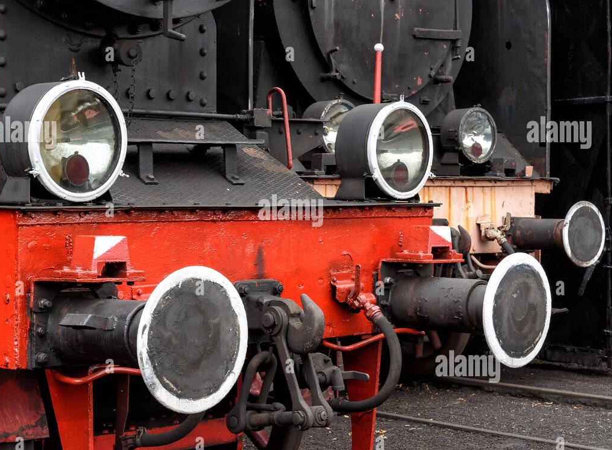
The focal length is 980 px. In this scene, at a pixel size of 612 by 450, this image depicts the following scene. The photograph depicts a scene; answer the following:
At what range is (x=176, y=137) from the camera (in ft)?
12.5

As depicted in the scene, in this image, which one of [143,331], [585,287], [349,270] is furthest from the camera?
[585,287]

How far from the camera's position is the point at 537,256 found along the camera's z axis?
715cm

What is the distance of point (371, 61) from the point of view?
6621 millimetres

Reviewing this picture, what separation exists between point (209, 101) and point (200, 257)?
3.66ft

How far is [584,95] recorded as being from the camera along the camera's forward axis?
766 cm

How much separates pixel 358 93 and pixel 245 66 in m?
2.04

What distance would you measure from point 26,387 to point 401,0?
448cm

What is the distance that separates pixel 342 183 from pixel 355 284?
42cm

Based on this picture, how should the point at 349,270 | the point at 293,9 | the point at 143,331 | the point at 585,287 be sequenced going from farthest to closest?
1. the point at 585,287
2. the point at 293,9
3. the point at 349,270
4. the point at 143,331

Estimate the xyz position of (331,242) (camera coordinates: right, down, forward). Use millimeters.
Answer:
(95, 67, 3677)

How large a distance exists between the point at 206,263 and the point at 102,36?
42.2 inches

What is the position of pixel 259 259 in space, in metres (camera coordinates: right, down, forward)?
(-0.16, 0.12, 3.44)

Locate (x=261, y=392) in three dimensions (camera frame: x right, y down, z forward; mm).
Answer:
(-146, 551, 3208)

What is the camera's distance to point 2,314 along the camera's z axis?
2864 mm

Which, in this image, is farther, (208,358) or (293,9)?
(293,9)

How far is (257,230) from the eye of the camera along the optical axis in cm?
345

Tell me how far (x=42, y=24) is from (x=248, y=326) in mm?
1392

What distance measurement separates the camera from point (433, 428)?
19.2ft

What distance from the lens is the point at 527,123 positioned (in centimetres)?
753

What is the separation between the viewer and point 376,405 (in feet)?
11.4

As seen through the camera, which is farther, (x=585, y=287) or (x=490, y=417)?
(x=585, y=287)
